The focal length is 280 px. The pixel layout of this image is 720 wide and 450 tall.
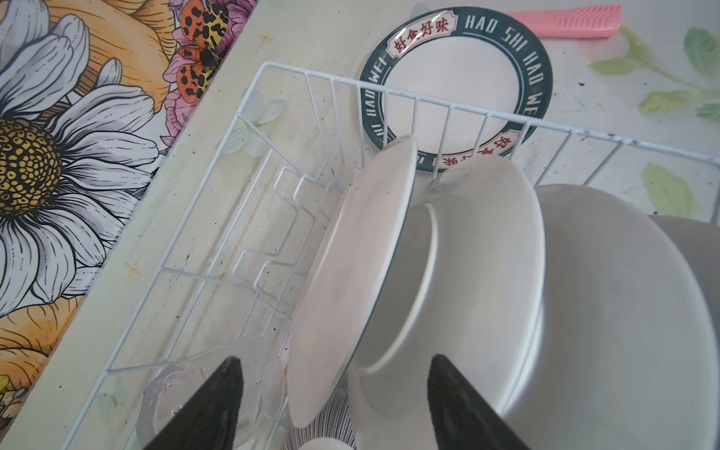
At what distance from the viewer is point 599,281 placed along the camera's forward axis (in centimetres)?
12.3

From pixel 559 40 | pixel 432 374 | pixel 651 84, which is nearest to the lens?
pixel 432 374

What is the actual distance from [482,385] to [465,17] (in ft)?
1.196

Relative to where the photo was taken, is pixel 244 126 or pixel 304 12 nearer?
pixel 244 126

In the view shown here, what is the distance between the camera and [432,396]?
3.90 inches

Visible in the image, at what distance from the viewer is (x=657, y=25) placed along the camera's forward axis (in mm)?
309

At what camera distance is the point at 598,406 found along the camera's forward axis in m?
0.109

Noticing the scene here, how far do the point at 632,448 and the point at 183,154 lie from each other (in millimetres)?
486

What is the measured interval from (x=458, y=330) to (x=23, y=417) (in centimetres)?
57.0

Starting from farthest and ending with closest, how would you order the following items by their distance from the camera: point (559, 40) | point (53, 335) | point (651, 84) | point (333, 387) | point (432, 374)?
point (53, 335) > point (559, 40) > point (651, 84) > point (333, 387) > point (432, 374)

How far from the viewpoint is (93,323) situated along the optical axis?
1.160 feet

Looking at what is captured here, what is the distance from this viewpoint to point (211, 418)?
71mm

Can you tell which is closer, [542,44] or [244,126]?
[542,44]

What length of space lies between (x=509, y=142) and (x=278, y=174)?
10.32 inches

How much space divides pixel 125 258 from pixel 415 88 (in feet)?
1.465

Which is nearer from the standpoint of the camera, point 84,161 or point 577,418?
point 577,418

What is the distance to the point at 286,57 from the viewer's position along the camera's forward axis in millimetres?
400

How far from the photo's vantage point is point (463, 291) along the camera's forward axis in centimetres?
12.9

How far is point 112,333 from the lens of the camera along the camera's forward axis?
0.345 metres

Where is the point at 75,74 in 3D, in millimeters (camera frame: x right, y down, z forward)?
(-330, -163, 289)

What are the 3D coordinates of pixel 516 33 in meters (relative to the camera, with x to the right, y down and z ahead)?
(0.168, -0.195, 0.313)

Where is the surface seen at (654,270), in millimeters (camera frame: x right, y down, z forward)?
(107, 15, 113)

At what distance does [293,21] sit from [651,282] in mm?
482
